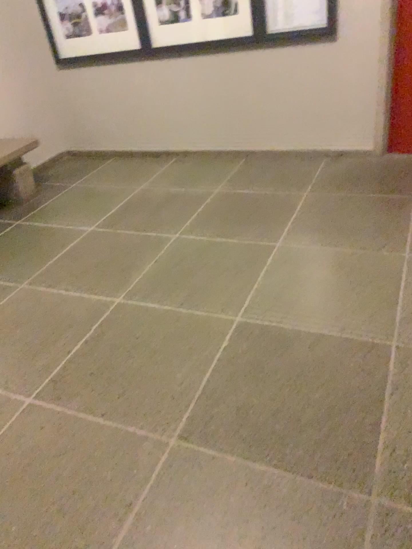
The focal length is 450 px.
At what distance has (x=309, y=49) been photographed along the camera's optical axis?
3256 mm

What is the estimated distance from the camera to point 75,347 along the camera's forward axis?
2135 mm

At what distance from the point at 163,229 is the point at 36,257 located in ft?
2.77

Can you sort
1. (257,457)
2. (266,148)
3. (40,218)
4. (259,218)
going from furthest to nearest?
1. (266,148)
2. (40,218)
3. (259,218)
4. (257,457)

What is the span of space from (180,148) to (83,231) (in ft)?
4.61

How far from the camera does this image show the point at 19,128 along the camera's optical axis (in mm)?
4199

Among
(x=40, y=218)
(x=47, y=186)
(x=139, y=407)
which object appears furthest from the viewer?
(x=47, y=186)

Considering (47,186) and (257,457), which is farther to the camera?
(47,186)

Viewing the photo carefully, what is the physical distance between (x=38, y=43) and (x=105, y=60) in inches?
29.0

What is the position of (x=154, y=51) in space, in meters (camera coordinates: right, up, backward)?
(-0.42, 1.79, -3.74)

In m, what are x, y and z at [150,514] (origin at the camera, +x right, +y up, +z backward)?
(-0.17, -0.76, -1.41)

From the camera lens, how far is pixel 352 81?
128 inches

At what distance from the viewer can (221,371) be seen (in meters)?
1.87

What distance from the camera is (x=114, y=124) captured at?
14.0 ft

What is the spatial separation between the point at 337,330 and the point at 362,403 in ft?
1.31

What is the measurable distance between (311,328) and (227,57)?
2432 mm

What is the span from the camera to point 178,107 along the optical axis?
3.92m

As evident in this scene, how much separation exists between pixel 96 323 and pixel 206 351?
0.62 metres

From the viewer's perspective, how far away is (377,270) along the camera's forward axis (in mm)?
2287

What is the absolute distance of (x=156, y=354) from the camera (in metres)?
2.02

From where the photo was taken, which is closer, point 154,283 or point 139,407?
point 139,407

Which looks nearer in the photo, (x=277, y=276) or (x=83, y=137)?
(x=277, y=276)

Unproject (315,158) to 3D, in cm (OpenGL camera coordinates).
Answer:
(87, 87, -359)
